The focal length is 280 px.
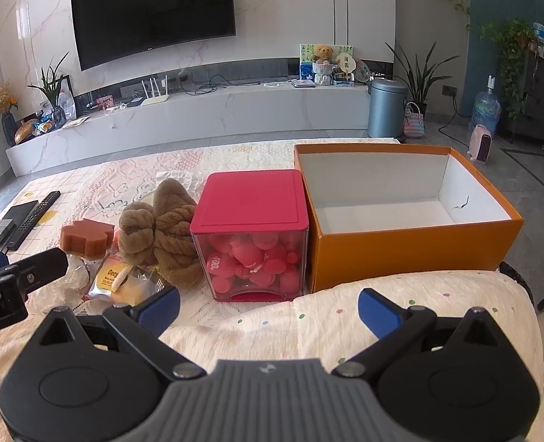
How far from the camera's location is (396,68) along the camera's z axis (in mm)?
1773

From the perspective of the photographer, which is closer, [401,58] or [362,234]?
[362,234]

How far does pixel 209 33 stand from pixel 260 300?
1.810m

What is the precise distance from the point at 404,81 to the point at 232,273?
86.55 inches

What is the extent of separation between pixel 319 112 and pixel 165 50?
1.187 metres

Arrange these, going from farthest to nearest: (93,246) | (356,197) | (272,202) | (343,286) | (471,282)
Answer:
(356,197) > (93,246) > (272,202) > (343,286) > (471,282)

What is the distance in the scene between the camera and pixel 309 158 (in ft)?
1.381

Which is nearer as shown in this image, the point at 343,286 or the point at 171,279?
the point at 343,286

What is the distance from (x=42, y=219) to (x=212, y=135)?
144.2 centimetres

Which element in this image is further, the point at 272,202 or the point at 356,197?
the point at 356,197

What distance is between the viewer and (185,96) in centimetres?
168.5

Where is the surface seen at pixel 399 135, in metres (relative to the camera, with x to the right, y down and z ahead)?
(0.853, -0.572, 1.671)

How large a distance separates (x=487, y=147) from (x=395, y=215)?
158.2cm

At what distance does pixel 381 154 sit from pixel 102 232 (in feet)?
1.490

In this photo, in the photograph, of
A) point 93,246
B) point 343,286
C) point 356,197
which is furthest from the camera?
point 356,197

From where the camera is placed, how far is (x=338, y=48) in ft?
5.487

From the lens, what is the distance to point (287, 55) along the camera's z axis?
68.11 inches

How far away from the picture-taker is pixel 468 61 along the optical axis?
1664mm

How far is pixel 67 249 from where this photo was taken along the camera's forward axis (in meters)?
0.311

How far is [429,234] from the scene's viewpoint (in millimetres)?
254

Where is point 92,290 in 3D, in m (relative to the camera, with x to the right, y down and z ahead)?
(-0.238, 0.092, 0.307)

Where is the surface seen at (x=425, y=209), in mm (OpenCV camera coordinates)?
(279, -22, 455)

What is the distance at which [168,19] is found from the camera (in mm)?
1392
